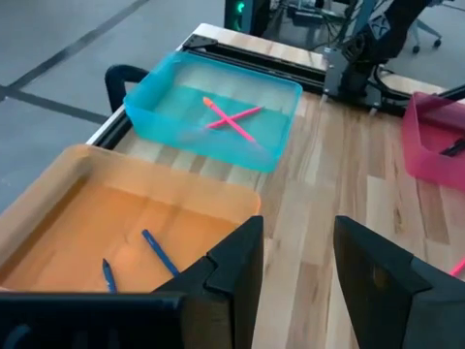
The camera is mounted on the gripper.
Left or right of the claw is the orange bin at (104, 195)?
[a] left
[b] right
[a]
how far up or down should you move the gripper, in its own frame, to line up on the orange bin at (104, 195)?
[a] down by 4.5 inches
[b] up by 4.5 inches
[a]
